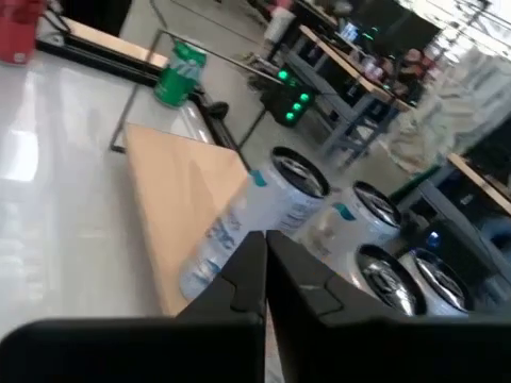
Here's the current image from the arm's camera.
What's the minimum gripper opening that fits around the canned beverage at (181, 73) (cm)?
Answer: 6.4 cm
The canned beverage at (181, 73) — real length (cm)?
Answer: 11.6 cm
